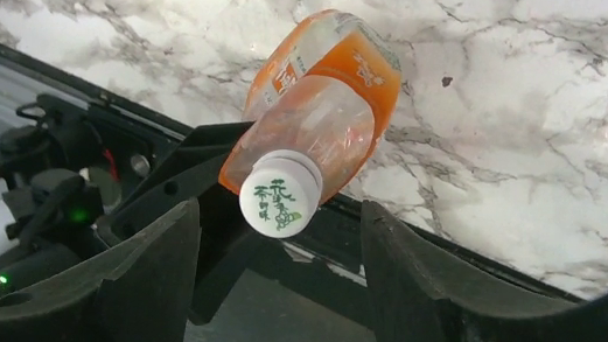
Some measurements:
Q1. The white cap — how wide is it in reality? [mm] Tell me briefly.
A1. Width-wise, the white cap comes in at 28 mm.

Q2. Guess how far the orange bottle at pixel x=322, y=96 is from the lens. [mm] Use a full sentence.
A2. The range from the camera to the orange bottle at pixel x=322, y=96 is 210 mm.

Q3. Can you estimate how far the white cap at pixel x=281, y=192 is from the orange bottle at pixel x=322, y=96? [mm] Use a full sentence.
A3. The straight-line distance between the orange bottle at pixel x=322, y=96 and the white cap at pixel x=281, y=192 is 57 mm.

